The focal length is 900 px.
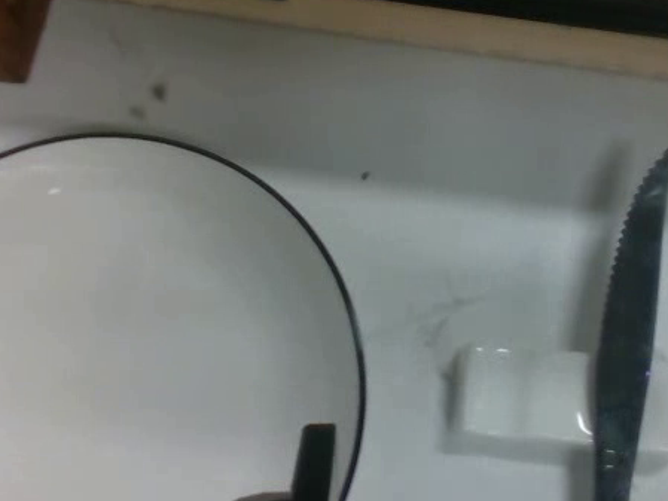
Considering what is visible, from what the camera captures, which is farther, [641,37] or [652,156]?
[652,156]

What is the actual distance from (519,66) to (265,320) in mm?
140

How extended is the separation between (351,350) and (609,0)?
0.14 metres

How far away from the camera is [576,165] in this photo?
337 millimetres

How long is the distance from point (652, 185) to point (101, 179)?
198 mm

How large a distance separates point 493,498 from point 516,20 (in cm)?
16.0

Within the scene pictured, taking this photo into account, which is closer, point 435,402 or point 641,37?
point 641,37

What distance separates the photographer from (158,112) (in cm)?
35.8

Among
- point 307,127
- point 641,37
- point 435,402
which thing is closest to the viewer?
point 641,37

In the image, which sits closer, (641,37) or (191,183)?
(641,37)

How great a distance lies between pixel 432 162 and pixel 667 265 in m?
0.09

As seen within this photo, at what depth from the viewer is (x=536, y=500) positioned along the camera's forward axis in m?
0.30

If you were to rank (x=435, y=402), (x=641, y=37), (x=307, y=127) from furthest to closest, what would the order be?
(x=307, y=127) → (x=435, y=402) → (x=641, y=37)

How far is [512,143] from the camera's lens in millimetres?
342

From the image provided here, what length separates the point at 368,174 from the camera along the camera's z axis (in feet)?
1.13

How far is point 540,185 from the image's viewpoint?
33.6cm

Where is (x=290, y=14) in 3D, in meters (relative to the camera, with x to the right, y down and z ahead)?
(-0.015, -0.083, 0.321)

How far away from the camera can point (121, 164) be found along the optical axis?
0.33m

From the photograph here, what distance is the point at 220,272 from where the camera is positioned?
1.077ft

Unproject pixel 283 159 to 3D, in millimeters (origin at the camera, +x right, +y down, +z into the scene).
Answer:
(-19, -35, 348)

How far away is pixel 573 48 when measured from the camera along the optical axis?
306 millimetres

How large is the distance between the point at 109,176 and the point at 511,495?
180mm

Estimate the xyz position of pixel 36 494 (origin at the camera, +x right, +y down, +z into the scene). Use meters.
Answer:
(-0.102, 0.084, 0.314)
